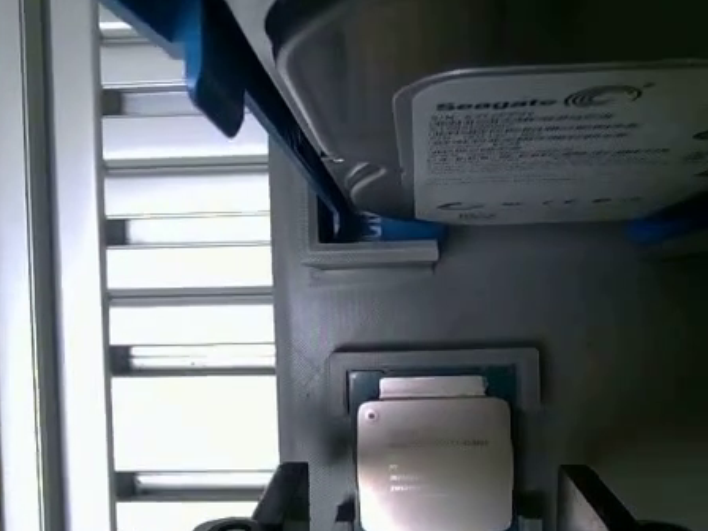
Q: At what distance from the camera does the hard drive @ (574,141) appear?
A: 0.085m
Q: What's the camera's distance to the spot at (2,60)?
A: 0.199m
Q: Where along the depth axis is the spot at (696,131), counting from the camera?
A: 0.082m
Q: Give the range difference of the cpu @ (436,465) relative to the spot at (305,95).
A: 0.097m
